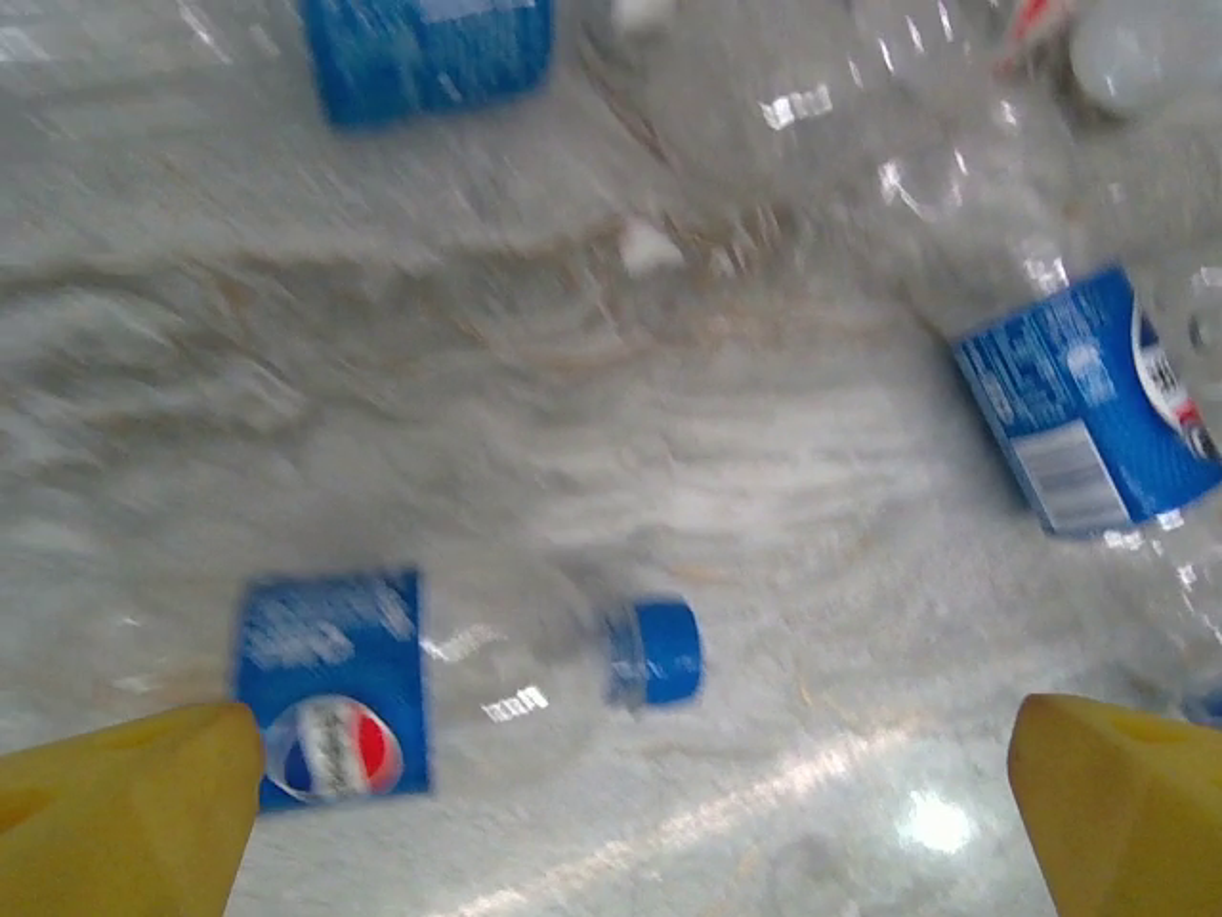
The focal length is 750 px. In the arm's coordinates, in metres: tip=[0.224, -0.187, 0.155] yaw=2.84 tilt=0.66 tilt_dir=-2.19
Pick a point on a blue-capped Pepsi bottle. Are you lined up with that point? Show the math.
Blue-capped Pepsi bottle: at (461, 677)
Where the gripper would land if lowered vertically: (521, 651)
Gap right in the picture ≈ -0.019 m
Gap up in the picture ≈ -0.008 m
Picture right, in the arm's axes = (cos(yaw), sin(yaw)) = (cos(2.84), sin(2.84)) = (-0.955, 0.297)
Picture up, in the arm's axes = (-sin(yaw), cos(yaw)) = (-0.297, -0.955)
Move = gap right × picture right + gap up × picture up = -0.019 × (-0.955, 0.297) + (-0.008) × (-0.297, -0.955) = (0.021, 0.002) m
New position = tip + move = (0.224, -0.187) + (0.021, 0.002) = (0.245, -0.185) m
Distance to move = √(0.021² + 0.002²) = 0.021 m
Lined up (within 0.02 m)? 0.021 ≥ 0.02, so no
